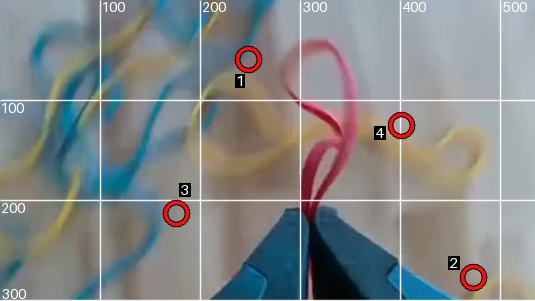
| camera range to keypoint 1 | 20.9 centimeters |
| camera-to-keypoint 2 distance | 21.4 centimeters |
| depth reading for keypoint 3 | 19.0 centimeters |
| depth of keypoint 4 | 22.0 centimeters |
